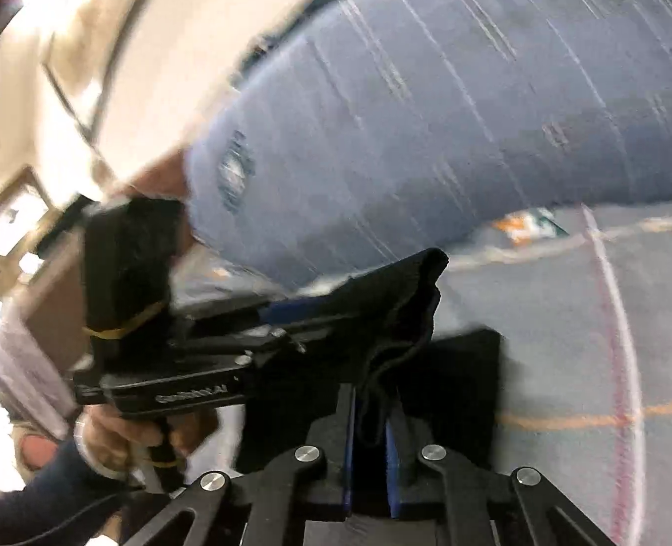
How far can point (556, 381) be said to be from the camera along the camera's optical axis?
15.3 cm

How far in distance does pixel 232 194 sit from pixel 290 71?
11.80 inches

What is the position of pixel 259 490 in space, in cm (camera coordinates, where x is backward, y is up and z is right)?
(-6.1, -5.4, -2.1)

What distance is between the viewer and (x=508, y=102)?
0.287 meters

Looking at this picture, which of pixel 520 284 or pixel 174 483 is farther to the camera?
pixel 520 284

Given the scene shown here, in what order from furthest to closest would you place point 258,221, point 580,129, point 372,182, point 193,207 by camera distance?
point 193,207 → point 258,221 → point 372,182 → point 580,129

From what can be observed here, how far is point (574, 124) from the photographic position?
245 mm

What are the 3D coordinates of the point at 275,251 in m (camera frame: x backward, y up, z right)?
(-0.616, 0.046, -0.122)

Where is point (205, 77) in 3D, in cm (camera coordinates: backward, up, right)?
(-80.5, 66.9, -44.5)

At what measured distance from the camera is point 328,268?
56.9cm

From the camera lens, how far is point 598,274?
0.612 ft

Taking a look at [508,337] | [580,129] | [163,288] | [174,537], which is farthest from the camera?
[580,129]

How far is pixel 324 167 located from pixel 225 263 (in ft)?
1.239

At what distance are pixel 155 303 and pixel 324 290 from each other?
16.13 inches

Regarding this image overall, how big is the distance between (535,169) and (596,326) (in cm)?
22.7

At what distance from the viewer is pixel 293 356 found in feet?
0.457

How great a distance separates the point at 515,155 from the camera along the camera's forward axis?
1.014ft

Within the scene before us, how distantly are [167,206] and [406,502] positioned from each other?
0.179 m

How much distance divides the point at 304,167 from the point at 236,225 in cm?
24.3

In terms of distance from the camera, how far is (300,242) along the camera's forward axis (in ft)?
1.869

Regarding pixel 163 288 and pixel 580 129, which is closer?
pixel 163 288

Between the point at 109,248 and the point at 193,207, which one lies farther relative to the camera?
the point at 193,207

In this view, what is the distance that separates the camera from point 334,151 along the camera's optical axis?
1.504 feet
